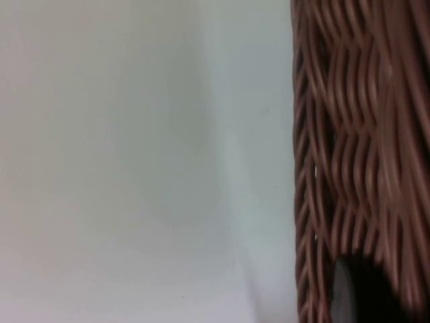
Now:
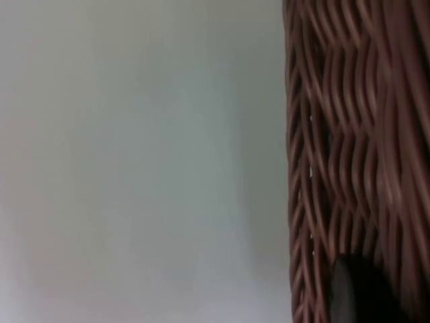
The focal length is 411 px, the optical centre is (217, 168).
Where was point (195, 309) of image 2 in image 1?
[200, 269]
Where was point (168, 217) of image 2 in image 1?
[186, 203]
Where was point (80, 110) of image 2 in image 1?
[138, 129]
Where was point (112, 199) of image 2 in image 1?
[152, 185]
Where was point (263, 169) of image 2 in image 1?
[252, 180]
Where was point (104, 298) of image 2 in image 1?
[141, 249]
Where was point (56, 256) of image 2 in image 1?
[115, 216]
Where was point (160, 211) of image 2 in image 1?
[181, 198]
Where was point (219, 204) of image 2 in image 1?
[220, 199]
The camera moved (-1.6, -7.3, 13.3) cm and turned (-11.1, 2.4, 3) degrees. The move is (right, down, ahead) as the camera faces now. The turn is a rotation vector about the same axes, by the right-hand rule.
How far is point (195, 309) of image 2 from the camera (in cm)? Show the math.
Match in image 1: (200, 269)
Lens distortion: small
With the camera's turn undone = (200, 269) rotated by (11.1, -2.4, -3) degrees = (187, 189)
Disparity in y = 189 − 309 = -120 px
Pixels from centre = 189 − 168 = 21 px
Depth = (focal length × move down − pixels from centre × move ahead) / disparity = (411 × (-7.3) − 21 × 13.3) / (-120) = (-3000.3 − 279.3) / (-120) = -3279.6 / (-120) = 27.3 cm
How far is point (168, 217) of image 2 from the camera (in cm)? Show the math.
Match in image 1: (186, 203)
Lens distortion: small
With the camera's turn undone = (186, 203) rotated by (11.1, -2.4, -3) degrees = (168, 125)
Disparity in y = 125 − 217 = -92 px
Pixels from centre = 125 − 168 = -43 px
Depth = (focal length × move down − pixels from centre × move ahead) / disparity = (411 × (-7.3) − (-43) × 13.3) / (-92) = (-3000.3 − (-571.9)) / (-92) = -2428.4 / (-92) = 26.4 cm
